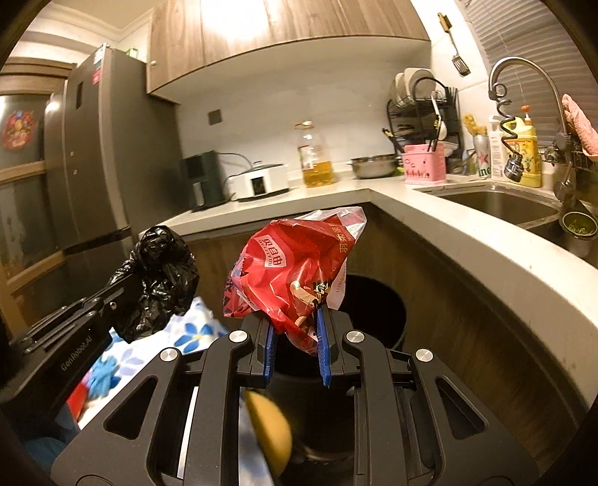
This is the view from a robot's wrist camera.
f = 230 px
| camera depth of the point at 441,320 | 35.3 cm. |
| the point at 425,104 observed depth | 79.8 cm. |
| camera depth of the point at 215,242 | 86.9 cm. |
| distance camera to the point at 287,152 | 127.0 cm. |
